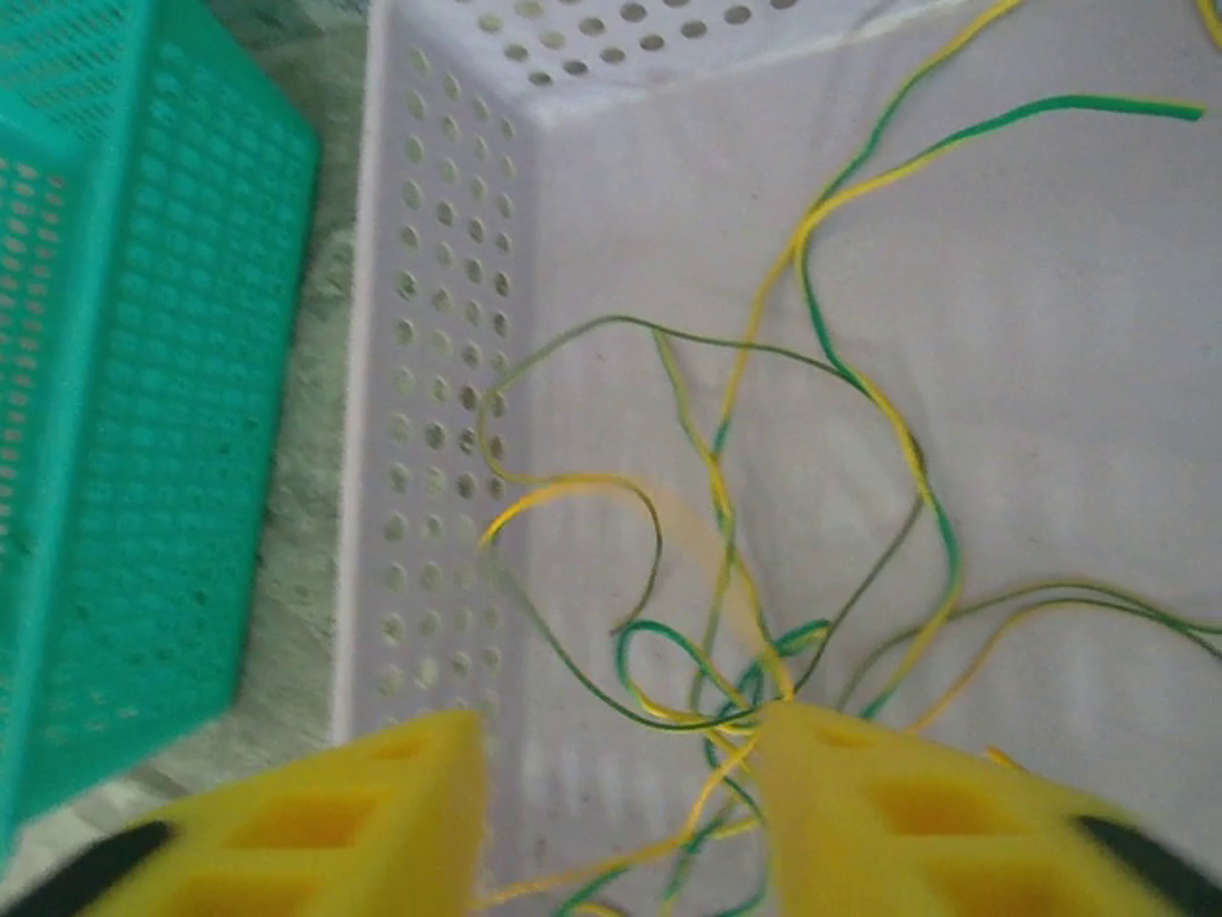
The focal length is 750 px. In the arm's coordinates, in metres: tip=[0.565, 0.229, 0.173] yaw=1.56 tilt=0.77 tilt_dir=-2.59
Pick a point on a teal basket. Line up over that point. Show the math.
Teal basket: pixel (159, 163)
Where the gripper would land: (843, 658)
Error right in the picture ≈ -0.203 m
Error up in the picture ≈ 0.170 m
Picture right, in the arm's axes = (cos(yaw), sin(yaw)) = (cos(1.56), sin(1.56)) = (0.011, 1.000)
Picture up, in the arm's axes = (-sin(yaw), cos(yaw)) = (-1.000, 0.011)
Move = error right * picture right + error up * picture up = -0.203 * (0.011, 1.000) + 0.170 * (-1.000, 0.011) = (-0.172, -0.201) m
Target = tip + move = (0.565, 0.229) + (-0.172, -0.201) = (0.393, 0.028) m
Length of the move = sqrt((-0.172)^2 + (-0.201)^2) = 0.265 m
Already lined up (within 0.02 m)? 0.265 >= 0.02, so no
